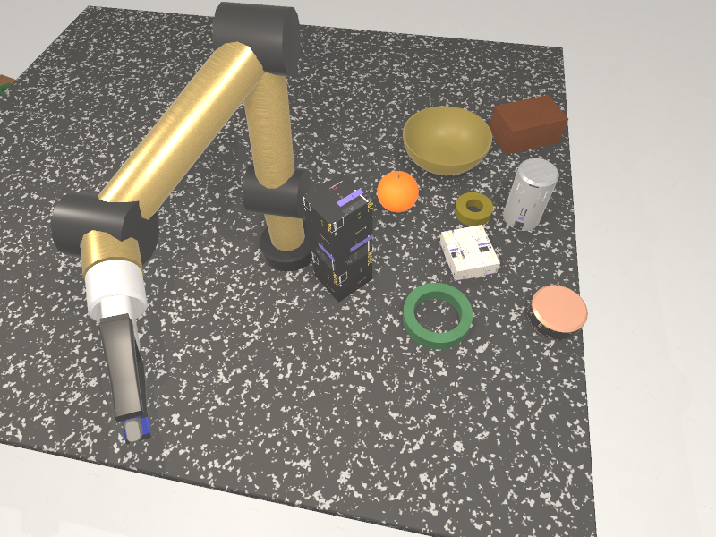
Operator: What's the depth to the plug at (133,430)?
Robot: It's 42.2 cm away.
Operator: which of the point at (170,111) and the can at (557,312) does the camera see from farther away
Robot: The can at (557,312) is farther.
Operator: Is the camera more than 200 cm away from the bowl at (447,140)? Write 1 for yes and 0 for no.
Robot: 0
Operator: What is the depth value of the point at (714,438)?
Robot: About 159.1 cm.
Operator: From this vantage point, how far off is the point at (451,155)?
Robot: I'd say 100.6 cm.
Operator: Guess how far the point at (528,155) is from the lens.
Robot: About 100.7 cm.
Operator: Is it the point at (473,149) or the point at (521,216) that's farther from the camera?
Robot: My answer is the point at (473,149).
